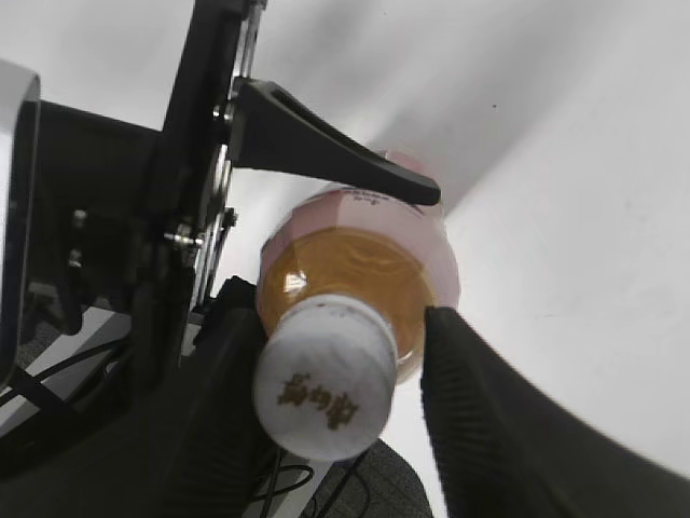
Camera-to-point at (292, 103) range? Round it. Reply in plain English.
Answer:
Along the camera's viewing axis, the point at (292, 103) is 17 cm out.
Which is nearer to the camera, would you say: the cap at (322, 380) or the point at (460, 137)? Reply in plain English.
Answer:
Checking the cap at (322, 380) against the point at (460, 137), the one with less depth is the cap at (322, 380).
Could you estimate how far the point at (486, 133) is from the camera? Round it. Reply in plain English.
Answer:
Relative to the camera, the point at (486, 133) sits at a depth of 29 cm.
What distance is the point at (295, 219) from the camera at? Round it. Reply in plain English.
Answer:
In this image, the depth of the point at (295, 219) is roughly 15 cm.
